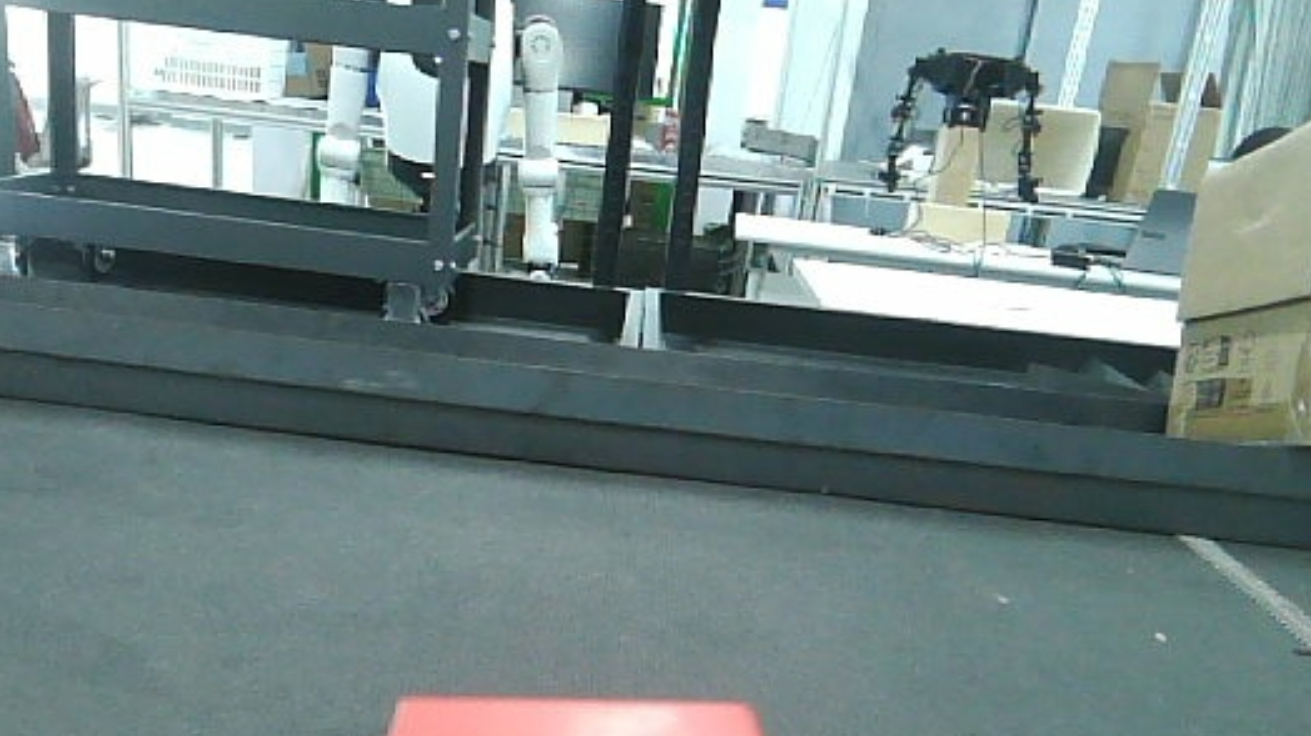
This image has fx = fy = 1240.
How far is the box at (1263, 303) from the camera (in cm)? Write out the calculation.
True size: about 24.4 cm
Endpoints: (1263, 148), (1263, 439)
Size in the image = 439 - 148 = 291 px
Depth = focal length * true size / size in the image = 1240 * 24.4 / 291 = 104.0 cm
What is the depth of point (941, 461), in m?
0.96
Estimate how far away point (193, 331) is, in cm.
99.4
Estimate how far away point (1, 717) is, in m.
0.58
